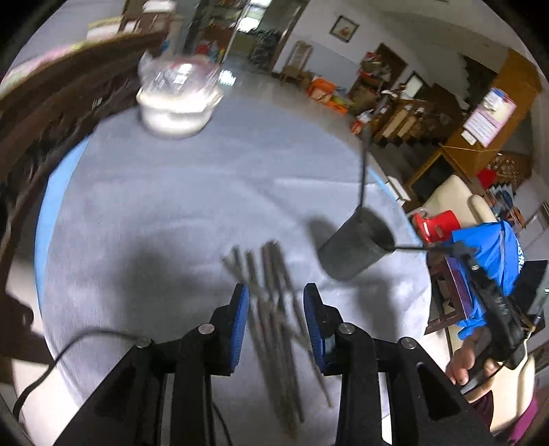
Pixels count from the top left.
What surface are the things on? A grey-covered table
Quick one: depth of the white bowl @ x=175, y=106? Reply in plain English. The depth is 11.4 inches.
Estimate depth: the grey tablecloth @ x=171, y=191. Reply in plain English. 11.4 inches.
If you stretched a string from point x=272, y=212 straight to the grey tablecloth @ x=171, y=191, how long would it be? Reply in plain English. It comes to 6.6 inches.
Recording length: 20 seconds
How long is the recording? The recording is 20 seconds long.
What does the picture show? A black gripper reaches over a grey-covered table with several loose sticks, a dark round holder with a stick standing in it, and a white bowl, in a cluttered room.
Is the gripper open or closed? Open
